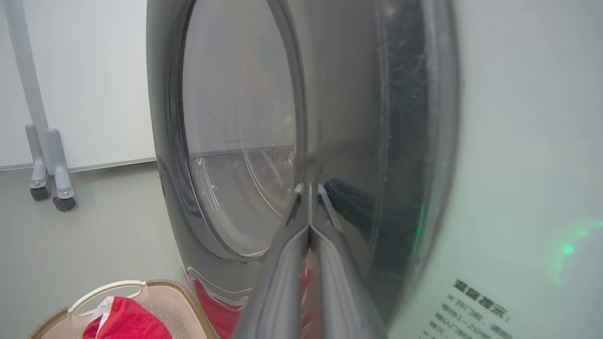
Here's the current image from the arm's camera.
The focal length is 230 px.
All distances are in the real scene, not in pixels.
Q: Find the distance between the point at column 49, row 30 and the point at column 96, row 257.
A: 74.2 cm.
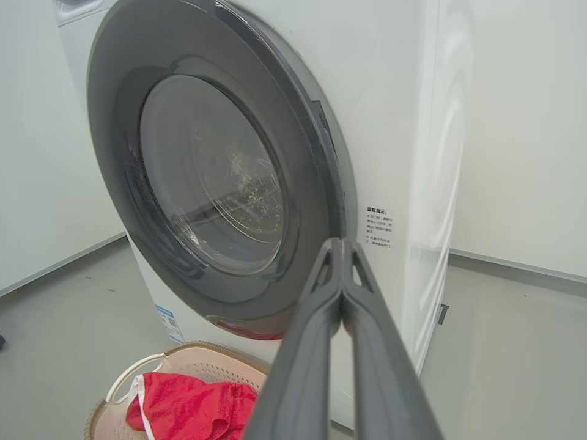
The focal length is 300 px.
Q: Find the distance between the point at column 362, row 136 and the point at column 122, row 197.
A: 43.6 cm.
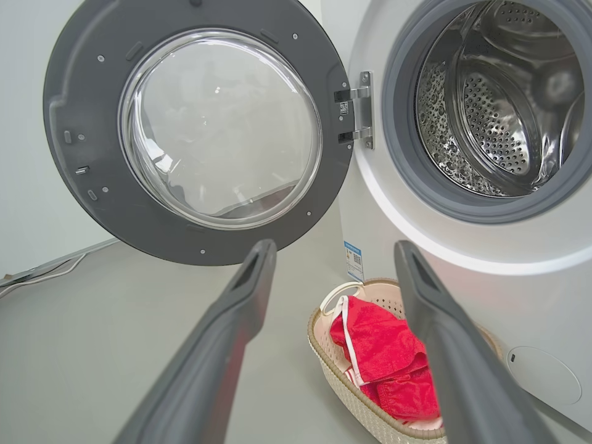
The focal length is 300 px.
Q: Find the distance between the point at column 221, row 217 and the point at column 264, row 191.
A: 7.8 cm.
